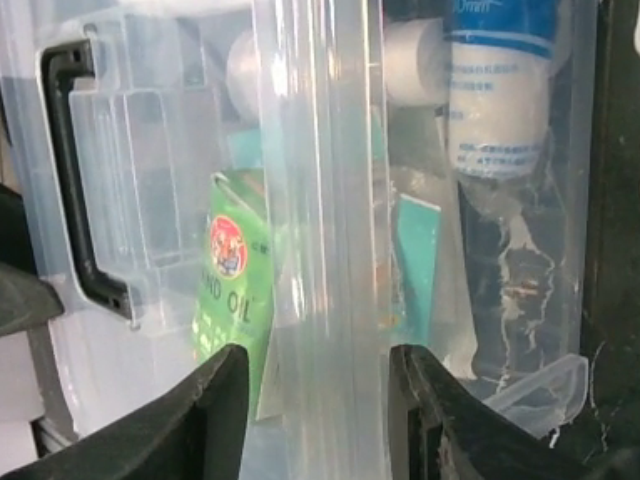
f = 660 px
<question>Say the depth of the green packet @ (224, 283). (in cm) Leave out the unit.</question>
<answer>17.1</answer>
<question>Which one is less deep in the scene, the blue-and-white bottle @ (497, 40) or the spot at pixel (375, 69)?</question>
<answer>spot at pixel (375, 69)</answer>
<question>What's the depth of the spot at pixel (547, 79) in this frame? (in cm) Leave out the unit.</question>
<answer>20.0</answer>
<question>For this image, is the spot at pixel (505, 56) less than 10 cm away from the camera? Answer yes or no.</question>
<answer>No.</answer>
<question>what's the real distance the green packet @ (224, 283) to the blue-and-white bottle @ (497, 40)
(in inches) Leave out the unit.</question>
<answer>4.1</answer>
